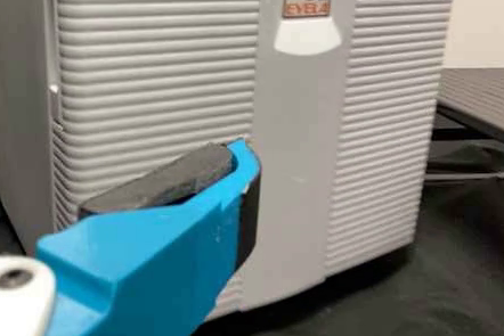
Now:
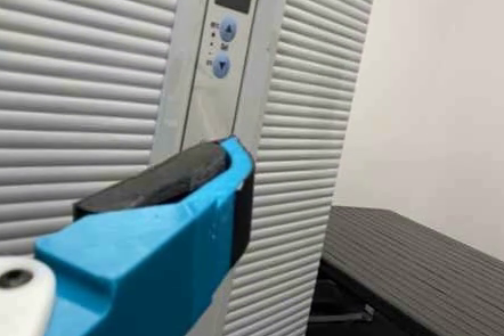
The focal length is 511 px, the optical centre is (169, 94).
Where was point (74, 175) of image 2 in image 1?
[204, 21]
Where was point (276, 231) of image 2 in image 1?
[384, 66]
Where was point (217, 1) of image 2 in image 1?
out of view
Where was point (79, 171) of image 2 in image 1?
[207, 17]
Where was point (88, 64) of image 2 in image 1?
out of view
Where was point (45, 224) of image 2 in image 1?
[188, 56]
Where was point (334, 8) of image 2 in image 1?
out of view
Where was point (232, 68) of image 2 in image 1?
out of view
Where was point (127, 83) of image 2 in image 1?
out of view
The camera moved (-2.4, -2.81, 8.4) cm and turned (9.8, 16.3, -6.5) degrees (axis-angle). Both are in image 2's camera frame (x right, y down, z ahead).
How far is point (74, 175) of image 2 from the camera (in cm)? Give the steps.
Same point in image 1: (204, 21)
Lens distortion: small
Without the rotation = (204, 21) rotated by (-9.8, -16.3, 6.5) degrees = (60, 105)
Disparity in y = 105 - 175 = -70 px
Pixels from centre = 105 - 94 = 11 px
Depth = (focal length · move down - pixels from centre · move ahead) / disparity = (511 · (-2.81) - 11 · 8.4) / (-70) = (-1435.91 - 92.4) / (-70) = -1528.31 / (-70) = 21.8 cm
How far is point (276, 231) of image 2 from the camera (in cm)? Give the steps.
Same point in image 1: (384, 66)
Lens distortion: small
Without the rotation = (384, 66) rotated by (-9.8, -16.3, 6.5) degrees = (225, 168)
Disparity in y = 168 - 231 = -63 px
Pixels from centre = 168 - 94 = 74 px
Depth = (focal length · move down - pixels from centre · move ahead) / disparity = (511 · (-2.81) - 74 · 8.4) / (-63) = (-1435.91 - 621.6) / (-63) = -2057.51 / (-63) = 32.7 cm
